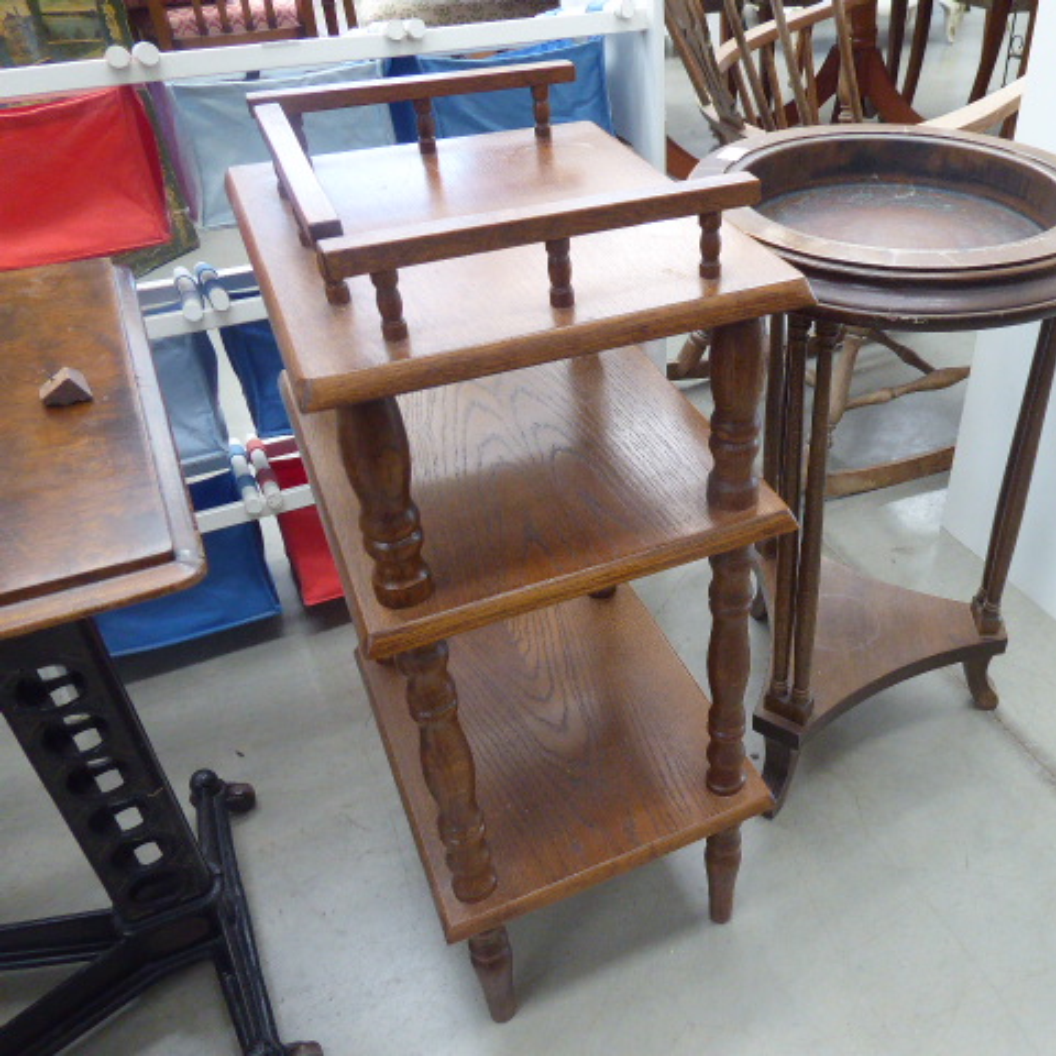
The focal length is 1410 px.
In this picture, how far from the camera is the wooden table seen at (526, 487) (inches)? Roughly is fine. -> 46 in.
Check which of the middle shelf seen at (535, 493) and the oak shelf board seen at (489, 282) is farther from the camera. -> The middle shelf.
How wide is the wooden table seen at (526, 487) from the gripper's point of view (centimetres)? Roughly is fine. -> 35 cm.
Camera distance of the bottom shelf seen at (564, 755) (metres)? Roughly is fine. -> 1.40 m.
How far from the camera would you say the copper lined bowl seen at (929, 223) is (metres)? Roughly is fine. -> 1.39 m.
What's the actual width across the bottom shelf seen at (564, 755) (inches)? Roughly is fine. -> 12 in.
